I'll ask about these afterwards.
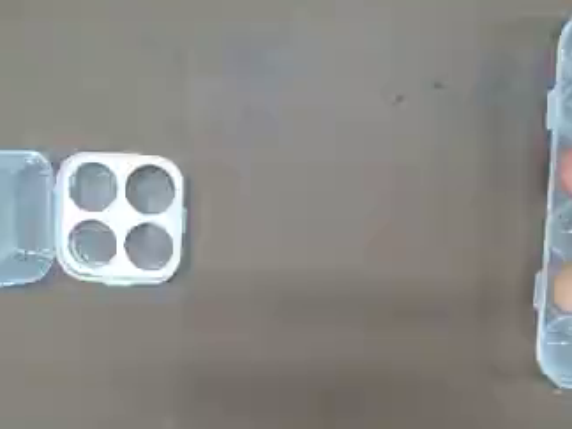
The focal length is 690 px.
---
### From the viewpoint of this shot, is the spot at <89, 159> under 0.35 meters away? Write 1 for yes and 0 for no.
0

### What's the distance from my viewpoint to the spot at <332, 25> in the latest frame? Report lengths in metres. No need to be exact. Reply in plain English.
0.57 meters, roughly.

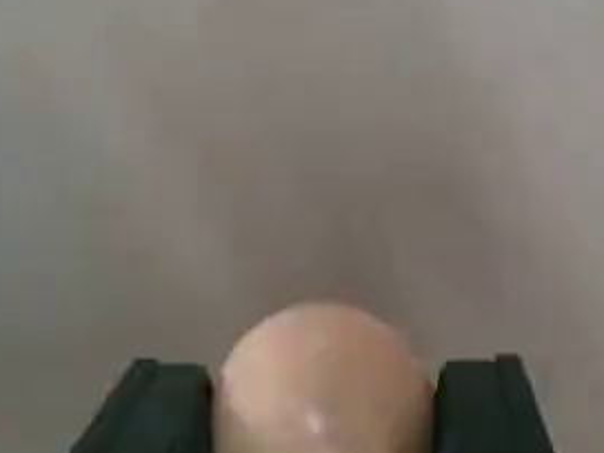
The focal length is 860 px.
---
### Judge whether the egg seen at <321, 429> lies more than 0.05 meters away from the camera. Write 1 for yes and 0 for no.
1

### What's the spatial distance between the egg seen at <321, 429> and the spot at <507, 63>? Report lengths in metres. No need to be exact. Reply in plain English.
Best guess: 0.22 meters.

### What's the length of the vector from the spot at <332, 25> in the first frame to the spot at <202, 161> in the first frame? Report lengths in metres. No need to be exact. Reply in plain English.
About 0.15 meters apart.

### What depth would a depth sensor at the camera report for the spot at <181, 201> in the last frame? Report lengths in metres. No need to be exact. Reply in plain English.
Roughly 0.36 meters from the viewpoint.

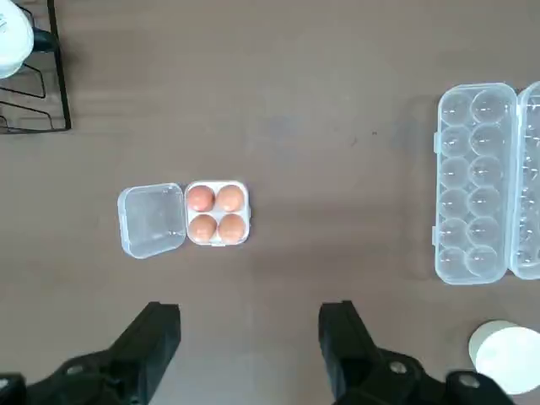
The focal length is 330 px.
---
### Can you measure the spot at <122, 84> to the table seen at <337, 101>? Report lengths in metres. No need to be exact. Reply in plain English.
They're about 0.35 meters apart.

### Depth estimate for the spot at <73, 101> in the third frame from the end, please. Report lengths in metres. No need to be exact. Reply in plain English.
0.57 meters from the camera.

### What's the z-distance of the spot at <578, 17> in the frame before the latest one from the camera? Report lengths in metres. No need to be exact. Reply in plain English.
Around 0.31 meters.

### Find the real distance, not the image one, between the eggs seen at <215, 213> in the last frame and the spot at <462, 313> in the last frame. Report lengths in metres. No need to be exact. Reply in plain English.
It's about 0.46 meters.

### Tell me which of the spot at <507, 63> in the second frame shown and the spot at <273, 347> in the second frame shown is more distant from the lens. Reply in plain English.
The spot at <507, 63> in the second frame shown is further.

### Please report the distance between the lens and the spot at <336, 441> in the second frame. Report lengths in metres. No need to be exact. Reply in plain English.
0.13 meters, roughly.

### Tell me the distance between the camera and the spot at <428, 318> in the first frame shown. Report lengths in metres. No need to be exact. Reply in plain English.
Depth: 0.59 meters.

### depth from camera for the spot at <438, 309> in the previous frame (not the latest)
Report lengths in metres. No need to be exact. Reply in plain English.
Approximately 0.35 meters.

